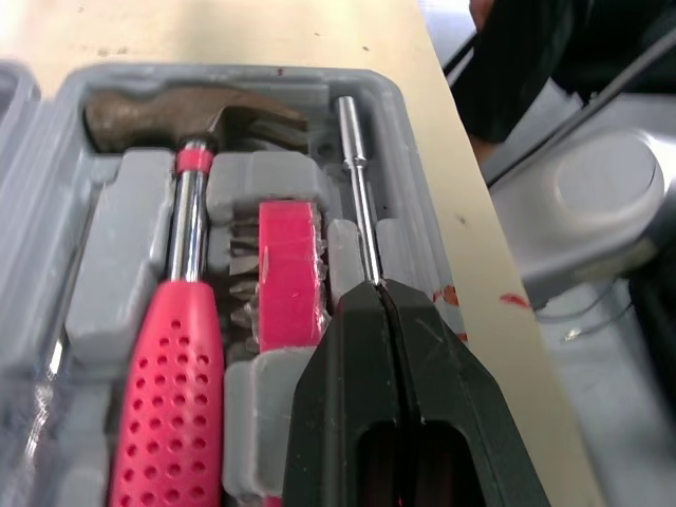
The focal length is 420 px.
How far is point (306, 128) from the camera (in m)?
0.14
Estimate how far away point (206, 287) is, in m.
0.11
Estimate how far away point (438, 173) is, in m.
0.15
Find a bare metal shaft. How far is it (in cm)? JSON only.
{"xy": [358, 180], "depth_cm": 12.8}
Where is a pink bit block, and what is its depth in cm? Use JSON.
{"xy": [290, 275], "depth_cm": 10.7}
